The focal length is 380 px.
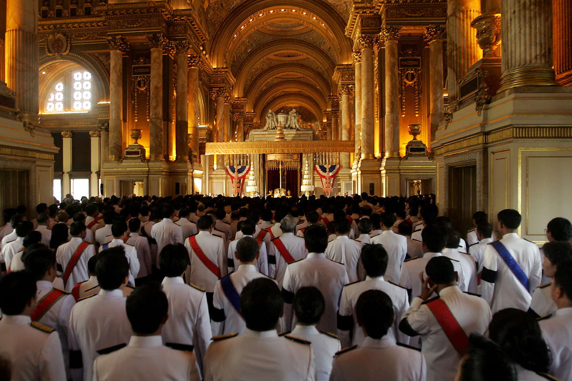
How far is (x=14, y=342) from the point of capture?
85.3 inches

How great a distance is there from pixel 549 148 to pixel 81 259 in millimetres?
6582

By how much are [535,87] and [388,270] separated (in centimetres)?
377

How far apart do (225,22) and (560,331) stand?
29.7 meters

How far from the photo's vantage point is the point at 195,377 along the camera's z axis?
2.08m

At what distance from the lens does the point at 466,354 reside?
1.58 meters

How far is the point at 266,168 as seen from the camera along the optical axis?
31.5 meters

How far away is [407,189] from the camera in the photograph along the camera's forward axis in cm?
1689

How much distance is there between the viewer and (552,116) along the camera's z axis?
18.4 feet

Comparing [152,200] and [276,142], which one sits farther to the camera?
[276,142]

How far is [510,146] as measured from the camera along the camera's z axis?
18.8 ft

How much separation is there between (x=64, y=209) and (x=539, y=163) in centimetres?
1017

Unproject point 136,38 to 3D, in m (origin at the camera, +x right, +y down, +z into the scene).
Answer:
(-7.38, -7.50, 18.81)

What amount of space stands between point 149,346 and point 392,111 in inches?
656

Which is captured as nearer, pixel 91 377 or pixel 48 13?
pixel 91 377

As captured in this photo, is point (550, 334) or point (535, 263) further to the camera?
point (535, 263)

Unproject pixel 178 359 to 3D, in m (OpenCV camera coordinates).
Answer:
(-0.58, 0.90, 2.04)

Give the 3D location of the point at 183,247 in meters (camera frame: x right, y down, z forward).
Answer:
(-0.84, 0.47, 3.14)

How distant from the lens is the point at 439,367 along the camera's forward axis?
2.66 m

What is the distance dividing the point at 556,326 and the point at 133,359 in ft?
7.91

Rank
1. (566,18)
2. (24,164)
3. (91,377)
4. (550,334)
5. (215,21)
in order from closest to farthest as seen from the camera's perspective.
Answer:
(550,334), (91,377), (566,18), (24,164), (215,21)

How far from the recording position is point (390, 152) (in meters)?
17.0

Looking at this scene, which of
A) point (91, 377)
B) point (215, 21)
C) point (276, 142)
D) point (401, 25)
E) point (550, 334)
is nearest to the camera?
point (550, 334)
